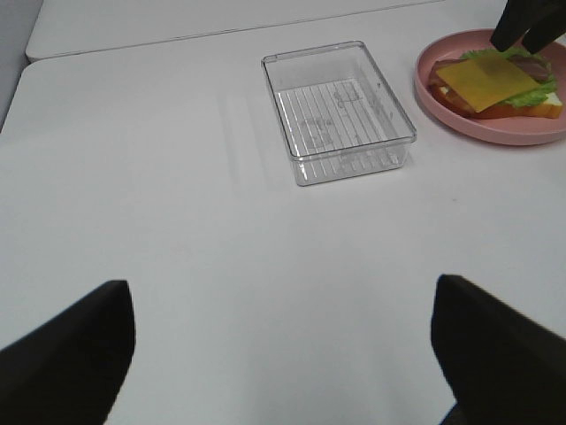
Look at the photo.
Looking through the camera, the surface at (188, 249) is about 0.427 metres away.
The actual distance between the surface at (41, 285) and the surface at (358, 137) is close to 0.366 metres.
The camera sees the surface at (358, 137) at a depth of 0.518 metres.
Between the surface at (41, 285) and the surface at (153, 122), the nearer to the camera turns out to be the surface at (41, 285).
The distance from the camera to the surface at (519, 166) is 0.476 metres.
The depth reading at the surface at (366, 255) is 0.413 metres.
